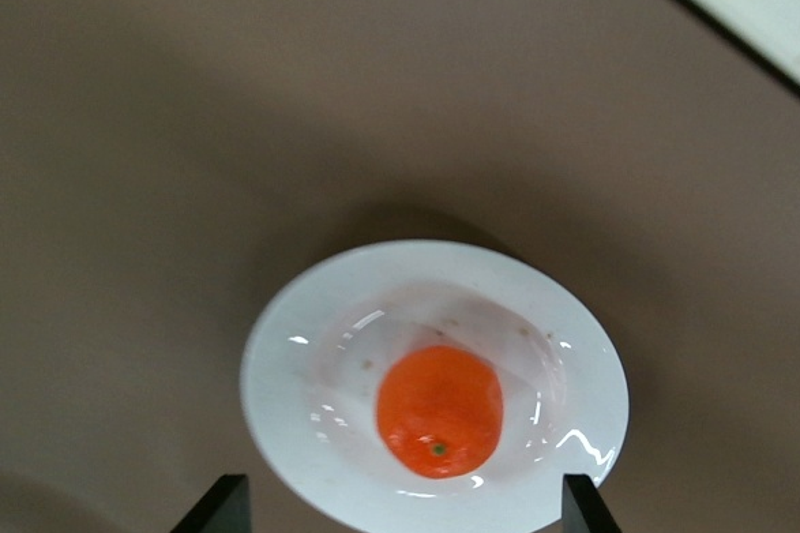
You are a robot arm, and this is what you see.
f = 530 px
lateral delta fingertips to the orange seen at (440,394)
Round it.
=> Best guess: 0.01m right.
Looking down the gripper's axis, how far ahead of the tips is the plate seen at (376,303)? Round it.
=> The plate seen at (376,303) is 0.14m ahead.
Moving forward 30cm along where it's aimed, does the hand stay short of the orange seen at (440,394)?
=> No.
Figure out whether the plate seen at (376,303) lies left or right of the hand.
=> My answer: left.
